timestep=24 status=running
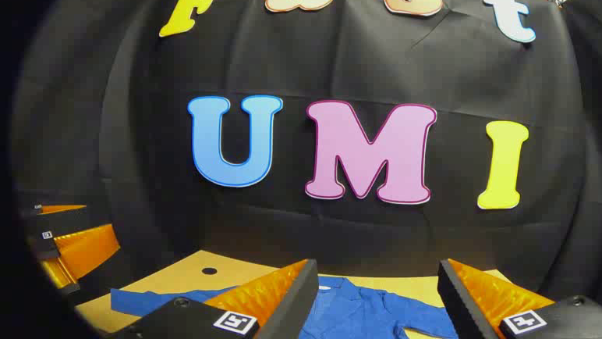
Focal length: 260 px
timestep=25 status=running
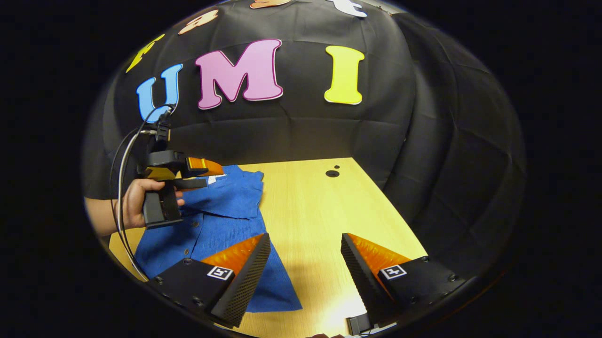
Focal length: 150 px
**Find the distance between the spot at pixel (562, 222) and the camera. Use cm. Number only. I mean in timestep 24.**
51.3

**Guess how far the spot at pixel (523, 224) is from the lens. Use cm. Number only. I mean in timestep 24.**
56.5

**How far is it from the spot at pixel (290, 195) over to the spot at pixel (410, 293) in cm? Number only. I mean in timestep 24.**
48.8

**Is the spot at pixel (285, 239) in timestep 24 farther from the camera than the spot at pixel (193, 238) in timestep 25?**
Yes.

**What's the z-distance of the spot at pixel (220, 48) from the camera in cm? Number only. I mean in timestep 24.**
73.1

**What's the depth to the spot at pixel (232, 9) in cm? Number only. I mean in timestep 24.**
71.1

